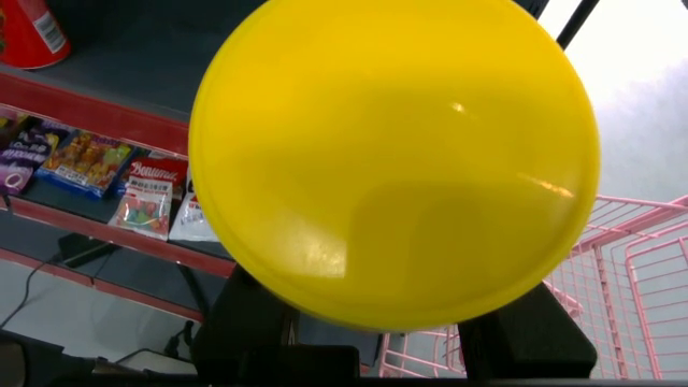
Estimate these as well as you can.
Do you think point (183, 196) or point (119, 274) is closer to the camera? point (183, 196)
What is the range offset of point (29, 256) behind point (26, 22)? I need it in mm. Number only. 694
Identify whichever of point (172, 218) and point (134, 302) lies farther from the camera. point (134, 302)
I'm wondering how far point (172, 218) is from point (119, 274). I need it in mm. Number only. 511
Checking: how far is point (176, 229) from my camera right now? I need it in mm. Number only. 732
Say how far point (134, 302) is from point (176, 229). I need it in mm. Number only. 574
